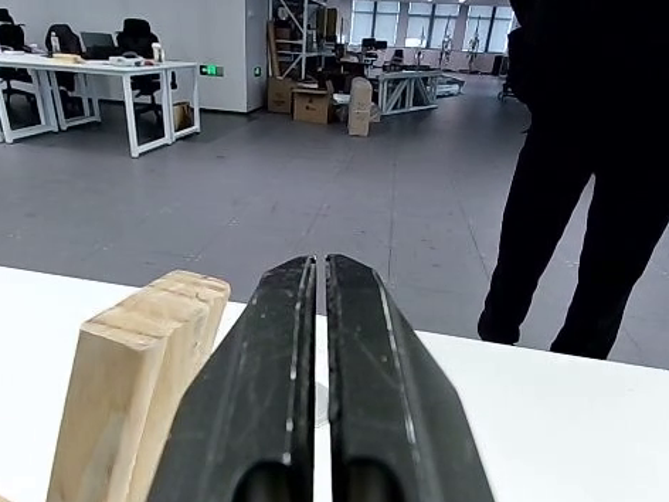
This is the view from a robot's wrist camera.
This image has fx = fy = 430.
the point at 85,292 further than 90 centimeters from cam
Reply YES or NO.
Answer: NO.
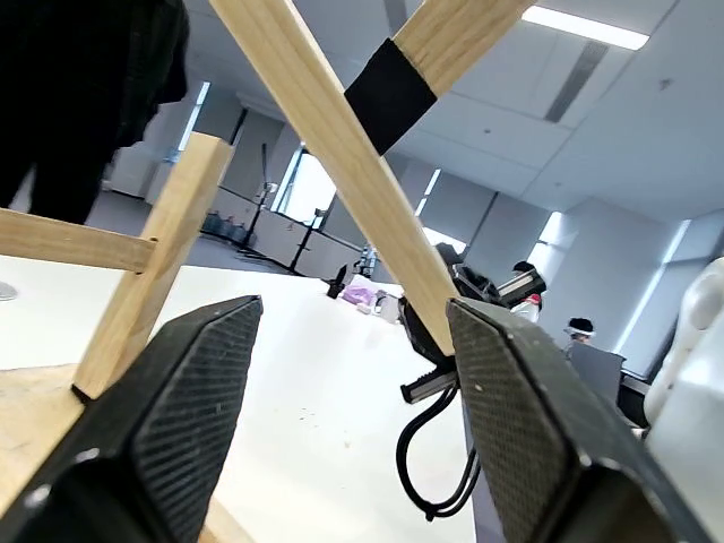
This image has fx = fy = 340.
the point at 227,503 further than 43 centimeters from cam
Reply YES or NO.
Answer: NO.
